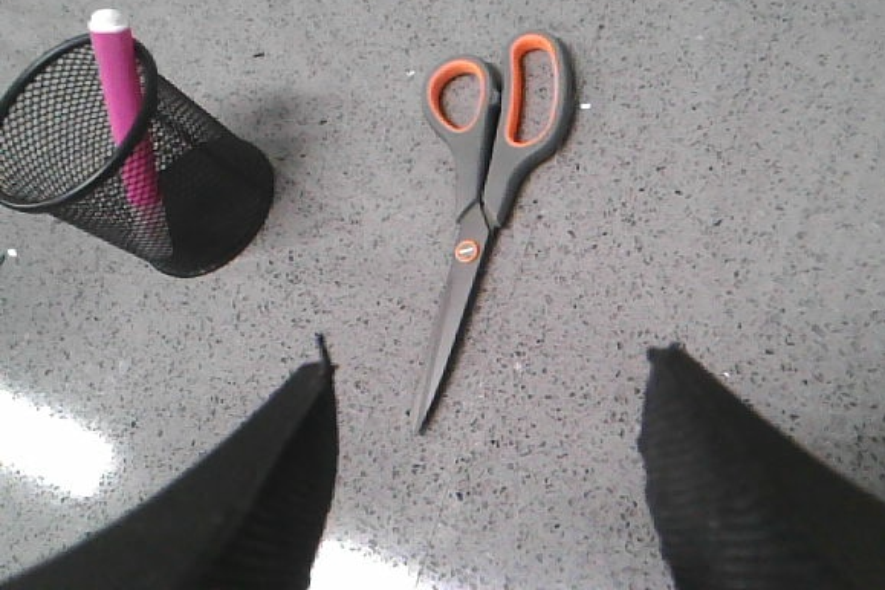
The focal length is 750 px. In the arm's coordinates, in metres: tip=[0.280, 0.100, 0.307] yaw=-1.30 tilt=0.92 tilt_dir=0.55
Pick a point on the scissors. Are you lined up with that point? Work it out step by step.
Scissors: pixel (494, 161)
Where the gripper would land if lowered straight down: (678, 533)
Offset right in the picture ~ -0.057 m
Offset up in the picture ~ 0.160 m
Picture right, in the arm's axes = (cos(yaw), sin(yaw)) = (cos(-1.30), sin(-1.30)) = (0.267, -0.964)
Picture up, in the arm's axes = (-sin(yaw), cos(yaw)) = (0.964, 0.267)
Move = offset right * picture right + offset up * picture up = -0.057 * (0.267, -0.964) + 0.160 * (0.964, 0.267) = (0.139, 0.098) m
Goal = tip + move = (0.280, 0.100) + (0.139, 0.098) = (0.419, 0.198) m
Length of the move = sqrt(0.139**2 + 0.098**2) = 0.170 m
Lined up (within 0.02 m)? 0.170 >= 0.02, so no
